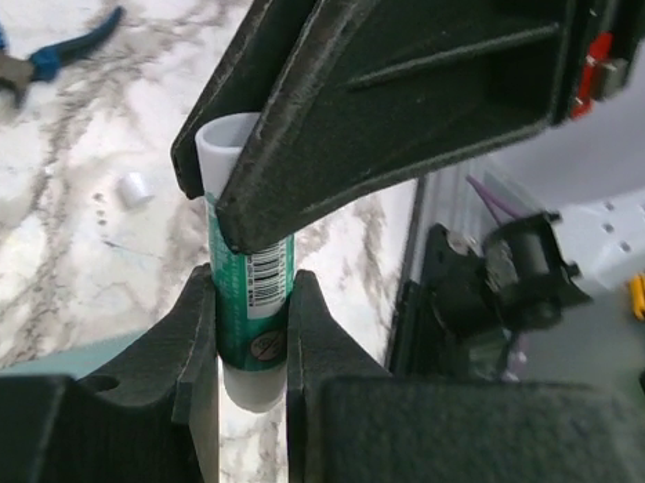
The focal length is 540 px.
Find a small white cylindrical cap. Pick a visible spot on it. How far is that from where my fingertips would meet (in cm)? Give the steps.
Where the fingertips would meet: pixel (260, 282), depth ≈ 14.9 cm
Small white cylindrical cap: pixel (134, 192), depth ≈ 38.4 cm
Ahead = object depth - fingertip depth = 38.4 - 14.9 = 23.5 cm
Right of the fingertips ≈ -10.0 cm
Down from the fingertips ≈ -3.4 cm
Straight-line distance = √(ahead² + right² + down²) = √(23.5² + (-10.0)² + (-3.4)²) = 25.8 cm
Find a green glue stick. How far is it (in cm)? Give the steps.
Pixel: (254, 283)
Edges: (211, 266), (293, 258)
Span in pixels = √((293 - 211)² + (266 - 258)²) = 82 px
True span ≈ 1.8 cm
Depth = focal length × true span / span in pixels = 540 × 1.8 / 82 = 11.9 cm
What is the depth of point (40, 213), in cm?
35.2
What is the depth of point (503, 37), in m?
0.110
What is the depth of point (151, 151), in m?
0.426
